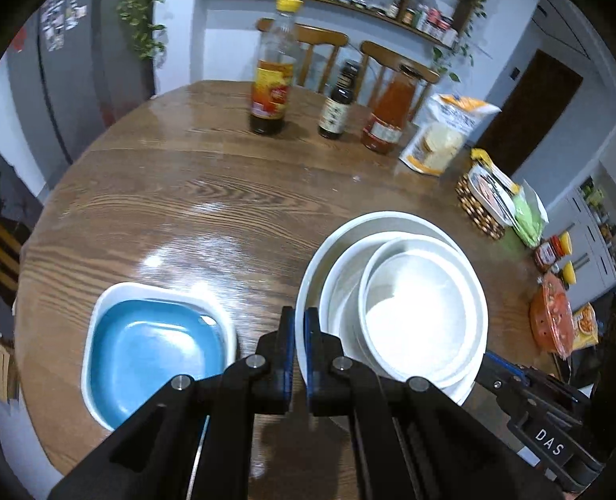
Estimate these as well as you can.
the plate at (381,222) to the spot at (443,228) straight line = 11.6 inches
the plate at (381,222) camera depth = 5.7 inches
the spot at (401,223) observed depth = 5.9 inches
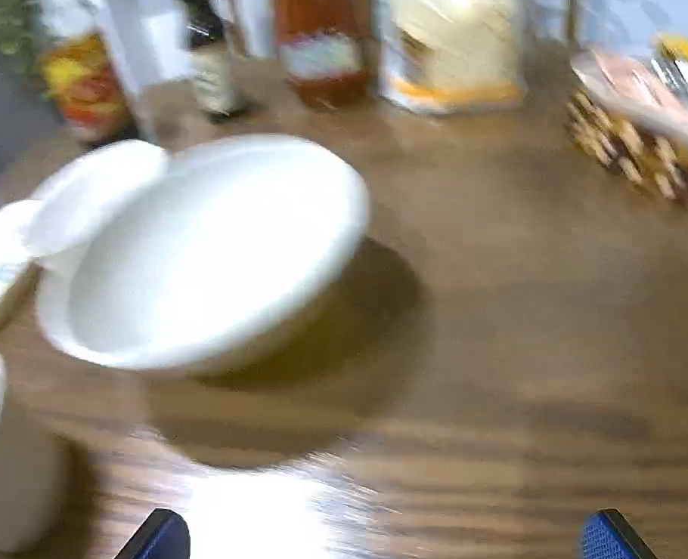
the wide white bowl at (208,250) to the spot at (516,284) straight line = 5.9 inches
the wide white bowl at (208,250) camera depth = 9.1 inches
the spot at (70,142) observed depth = 21.4 inches
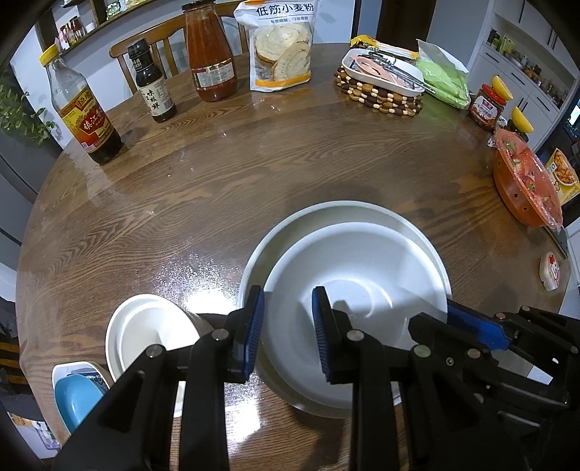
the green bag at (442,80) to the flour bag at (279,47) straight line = 12.7 inches
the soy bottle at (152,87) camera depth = 8.9 inches
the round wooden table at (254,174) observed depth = 9.2 inches
